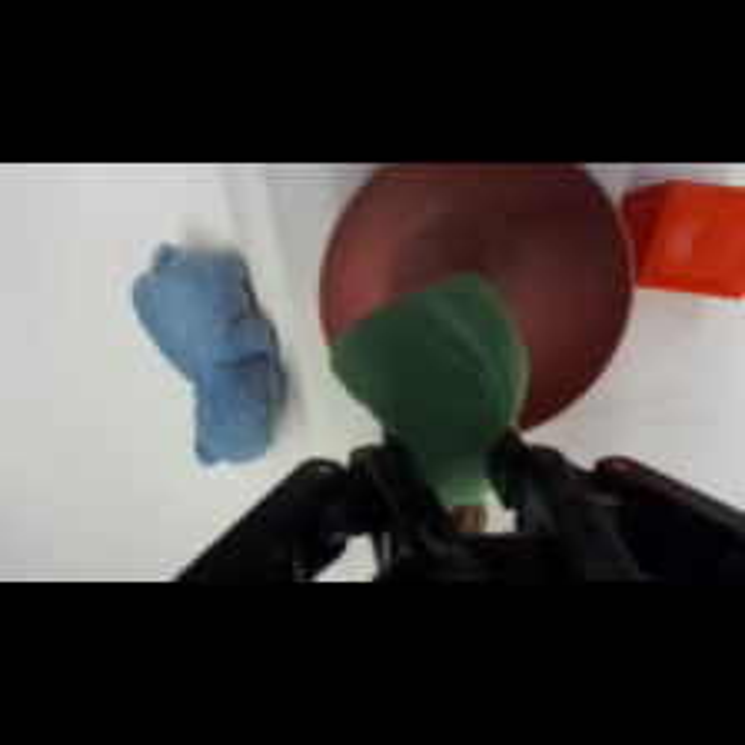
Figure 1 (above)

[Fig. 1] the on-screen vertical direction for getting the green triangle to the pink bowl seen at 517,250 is up
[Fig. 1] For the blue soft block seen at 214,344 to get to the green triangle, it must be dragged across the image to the right.
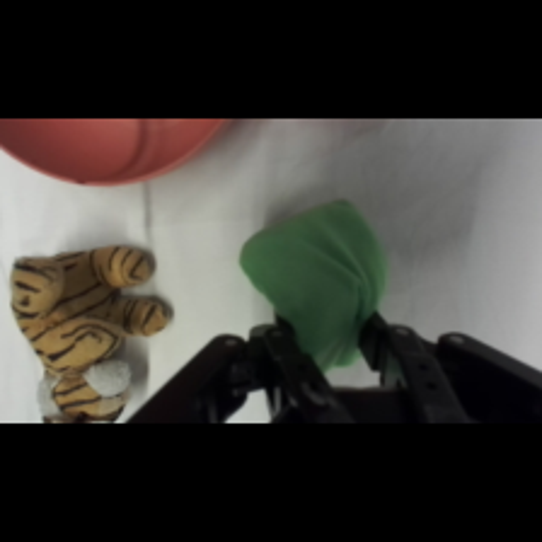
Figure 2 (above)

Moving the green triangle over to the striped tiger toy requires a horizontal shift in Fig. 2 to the left.
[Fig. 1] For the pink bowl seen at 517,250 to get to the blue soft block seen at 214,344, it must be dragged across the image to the left.
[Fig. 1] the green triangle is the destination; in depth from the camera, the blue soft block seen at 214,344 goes closer
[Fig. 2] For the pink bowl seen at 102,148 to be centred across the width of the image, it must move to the right.
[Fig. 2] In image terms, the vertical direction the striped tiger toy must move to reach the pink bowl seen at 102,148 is up.
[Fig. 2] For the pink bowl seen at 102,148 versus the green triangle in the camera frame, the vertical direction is up.
